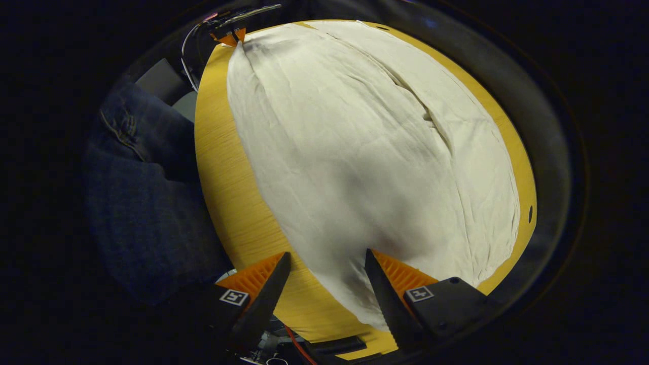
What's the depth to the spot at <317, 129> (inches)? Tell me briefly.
Approximately 6.2 inches.

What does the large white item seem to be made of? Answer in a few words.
Thin woven fabric

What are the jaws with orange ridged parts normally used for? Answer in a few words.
Gripping and picking up objects

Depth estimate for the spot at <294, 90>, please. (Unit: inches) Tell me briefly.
That's 6.5 inches.

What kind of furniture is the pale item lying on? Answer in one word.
Table

